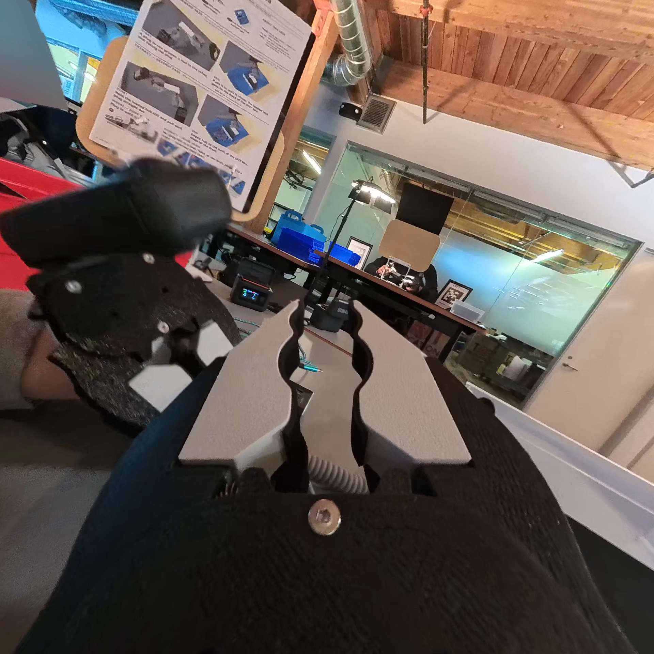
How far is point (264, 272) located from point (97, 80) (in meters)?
0.437

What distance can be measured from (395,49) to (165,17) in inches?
164.69

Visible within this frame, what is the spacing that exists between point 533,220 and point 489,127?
4.112ft

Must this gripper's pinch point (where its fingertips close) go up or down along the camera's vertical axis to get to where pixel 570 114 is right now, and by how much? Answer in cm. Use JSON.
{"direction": "up", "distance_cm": 230.7}

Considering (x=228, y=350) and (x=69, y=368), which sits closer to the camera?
(x=69, y=368)

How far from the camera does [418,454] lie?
0.064 metres

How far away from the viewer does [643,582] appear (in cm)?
16.5

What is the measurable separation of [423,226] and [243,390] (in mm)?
1792

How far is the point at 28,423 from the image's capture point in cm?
16.8

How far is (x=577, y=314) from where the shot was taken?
3297 mm

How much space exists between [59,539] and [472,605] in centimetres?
17.9

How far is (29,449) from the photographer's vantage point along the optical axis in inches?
6.11

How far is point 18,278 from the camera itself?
25.7 cm

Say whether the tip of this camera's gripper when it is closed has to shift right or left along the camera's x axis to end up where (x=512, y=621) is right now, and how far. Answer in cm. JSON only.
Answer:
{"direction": "right", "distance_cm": 2.7}

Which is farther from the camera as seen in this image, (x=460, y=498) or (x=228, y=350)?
(x=228, y=350)

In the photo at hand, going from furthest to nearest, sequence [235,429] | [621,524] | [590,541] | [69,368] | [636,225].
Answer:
[636,225] > [621,524] > [590,541] > [69,368] > [235,429]

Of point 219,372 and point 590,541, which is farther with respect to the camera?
point 590,541

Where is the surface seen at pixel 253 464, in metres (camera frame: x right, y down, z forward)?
(-0.017, 0.033, 0.066)

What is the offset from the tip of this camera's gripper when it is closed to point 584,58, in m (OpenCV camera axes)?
(2.368, -2.455, 2.368)

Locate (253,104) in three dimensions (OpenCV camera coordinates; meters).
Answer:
(-0.154, -0.470, 0.578)

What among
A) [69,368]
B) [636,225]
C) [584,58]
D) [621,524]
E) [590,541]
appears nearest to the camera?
[69,368]

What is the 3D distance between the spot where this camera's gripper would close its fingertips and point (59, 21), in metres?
7.934

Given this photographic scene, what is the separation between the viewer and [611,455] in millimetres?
3225

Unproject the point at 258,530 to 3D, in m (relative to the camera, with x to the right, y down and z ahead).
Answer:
(-0.012, 0.036, 0.049)

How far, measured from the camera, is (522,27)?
213.6 cm

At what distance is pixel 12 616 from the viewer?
4.02 inches

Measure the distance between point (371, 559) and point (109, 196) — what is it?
0.388 ft
